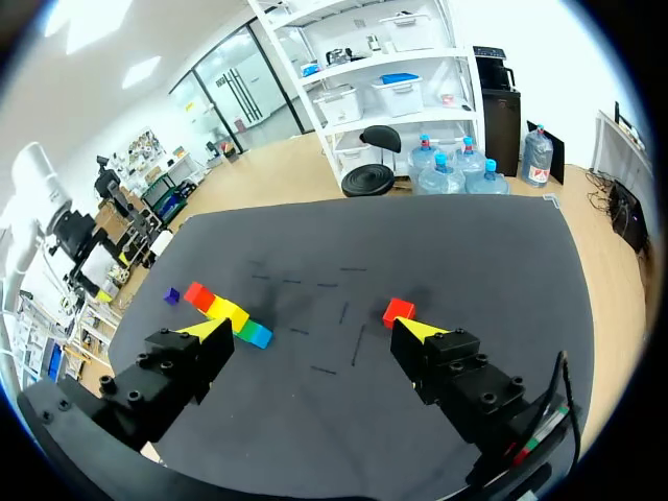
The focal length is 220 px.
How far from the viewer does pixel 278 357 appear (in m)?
0.287

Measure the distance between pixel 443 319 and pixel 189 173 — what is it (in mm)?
4837

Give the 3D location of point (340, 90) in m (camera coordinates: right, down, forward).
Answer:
(0.142, -1.028, 1.220)

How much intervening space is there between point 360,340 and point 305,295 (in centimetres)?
12.0

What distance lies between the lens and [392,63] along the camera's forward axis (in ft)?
3.760

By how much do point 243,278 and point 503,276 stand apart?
462 mm

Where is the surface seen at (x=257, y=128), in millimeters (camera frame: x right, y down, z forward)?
(-1093, -2010, 3402)

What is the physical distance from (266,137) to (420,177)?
10.666 feet

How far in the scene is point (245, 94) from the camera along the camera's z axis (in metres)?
2.869

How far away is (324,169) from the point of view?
2.212m

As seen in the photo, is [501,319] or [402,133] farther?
[402,133]

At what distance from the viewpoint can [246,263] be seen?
1.506 ft

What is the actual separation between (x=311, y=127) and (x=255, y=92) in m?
1.129

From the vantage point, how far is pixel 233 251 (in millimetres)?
512

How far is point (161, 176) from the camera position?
3168mm

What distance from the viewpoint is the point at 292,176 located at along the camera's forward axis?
92.81 inches

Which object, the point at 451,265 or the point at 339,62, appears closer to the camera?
the point at 451,265

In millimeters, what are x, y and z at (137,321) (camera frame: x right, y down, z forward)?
(-577, 250, 486)

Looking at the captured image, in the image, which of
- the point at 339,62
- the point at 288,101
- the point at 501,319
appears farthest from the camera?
the point at 288,101

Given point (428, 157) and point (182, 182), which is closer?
point (428, 157)

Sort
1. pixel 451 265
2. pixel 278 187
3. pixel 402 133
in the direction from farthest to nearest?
pixel 278 187 > pixel 402 133 > pixel 451 265

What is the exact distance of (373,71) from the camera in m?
1.250

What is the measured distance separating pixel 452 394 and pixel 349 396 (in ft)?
0.713
